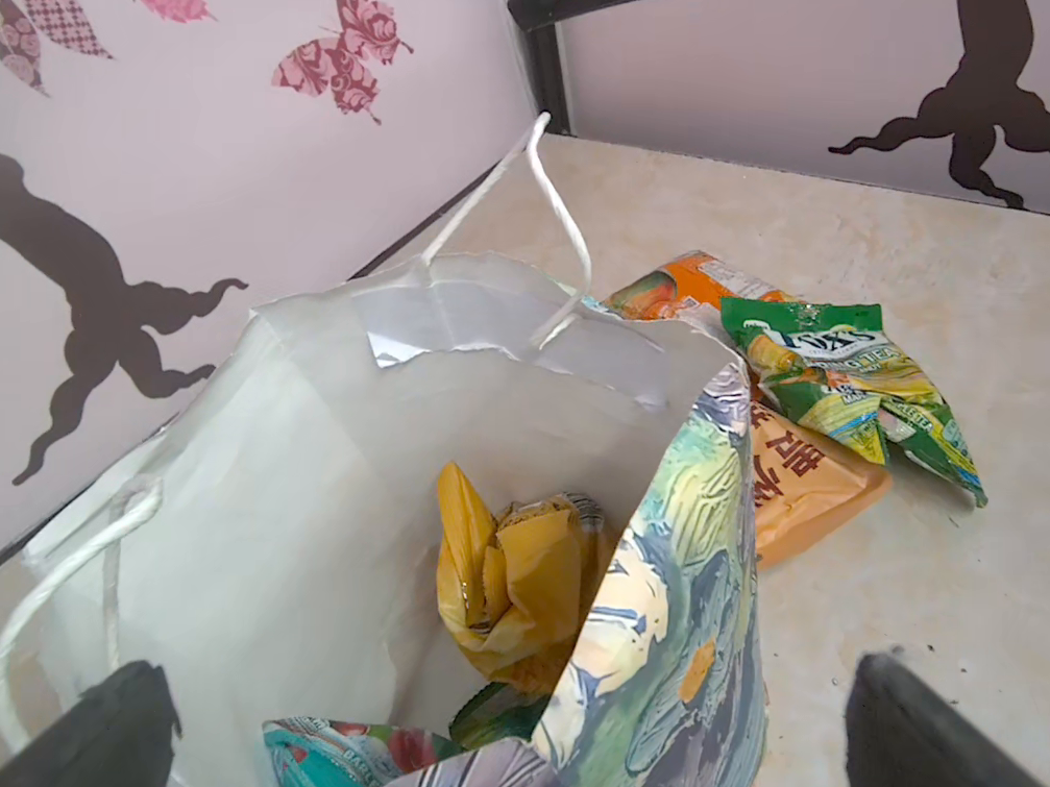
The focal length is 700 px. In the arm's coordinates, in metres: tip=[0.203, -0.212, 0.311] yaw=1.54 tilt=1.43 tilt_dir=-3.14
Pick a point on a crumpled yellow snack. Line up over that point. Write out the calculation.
Crumpled yellow snack: pixel (517, 574)
Going straight down, the gripper lands: below the picture
Gap right in the picture ≈ -0.027 m
Gap up in the picture ≈ 0.133 m
Picture right, in the arm's axes = (cos(yaw), sin(yaw)) = (cos(1.54), sin(1.54)) = (0.031, 1.000)
Picture up, in the arm's axes = (-sin(yaw), cos(yaw)) = (-1.000, 0.031)
Move = gap right · picture right + gap up · picture up = -0.027 · (0.031, 1.000) + 0.133 · (-1.000, 0.031) = (-0.134, -0.023) m
Goal = tip + move = (0.203, -0.212) + (-0.134, -0.023) = (0.069, -0.235) m
Distance to move = √((-0.134)² + (-0.023)²) = 0.136 m
Lined up before moving (within 0.02 m)? 0.136 ≥ 0.02, so no
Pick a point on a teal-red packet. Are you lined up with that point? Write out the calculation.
Teal-red packet: pixel (343, 775)
Going straight down, the gripper lands: below the picture
Gap right in the picture ≈ -0.108 m
Gap up in the picture ≈ 0.081 m
Picture right, in the arm's axes = (cos(yaw), sin(yaw)) = (cos(1.54), sin(1.54)) = (0.031, 1.000)
Picture up, in the arm's axes = (-sin(yaw), cos(yaw)) = (-1.000, 0.031)
Move = gap right · picture right + gap up · picture up = -0.108 · (0.031, 1.000) + 0.081 · (-1.000, 0.031) = (-0.084, -0.105) m
Goal = tip + move = (0.203, -0.212) + (-0.084, -0.105) = (0.119, -0.317) m
Distance to move = √((-0.084)² + (-0.105)²) = 0.134 m
Lined up (within 0.02 m)? 0.134 ≥ 0.02, so no
